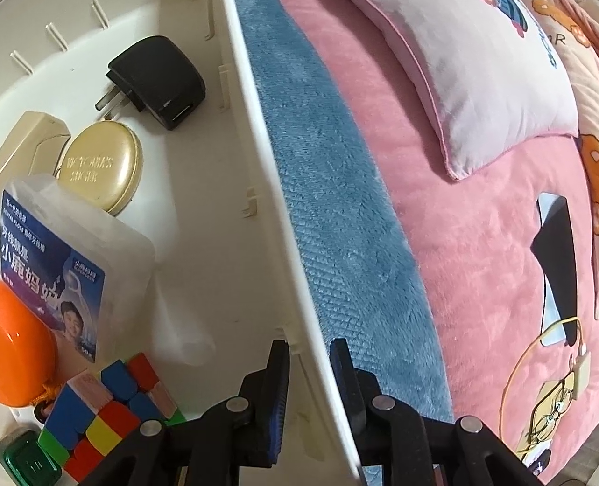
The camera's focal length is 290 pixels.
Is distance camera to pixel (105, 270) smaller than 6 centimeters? no
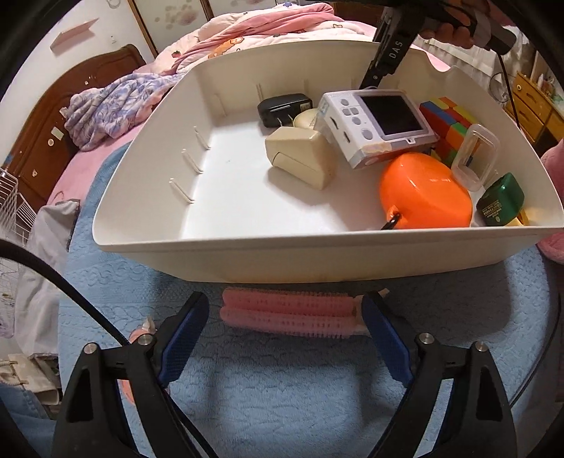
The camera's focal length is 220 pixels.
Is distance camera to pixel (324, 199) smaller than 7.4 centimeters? no
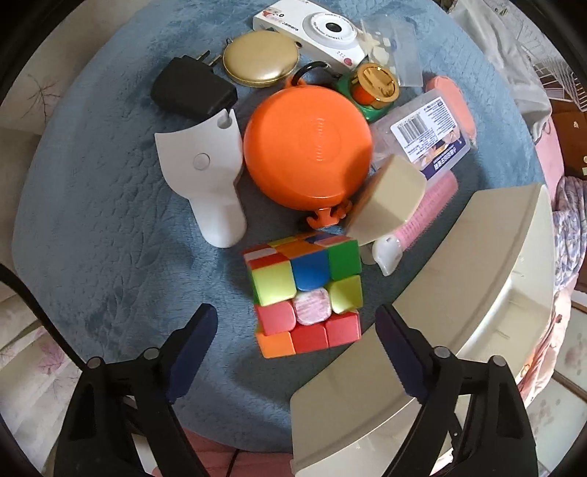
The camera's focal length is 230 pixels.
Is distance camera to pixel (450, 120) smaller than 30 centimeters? yes
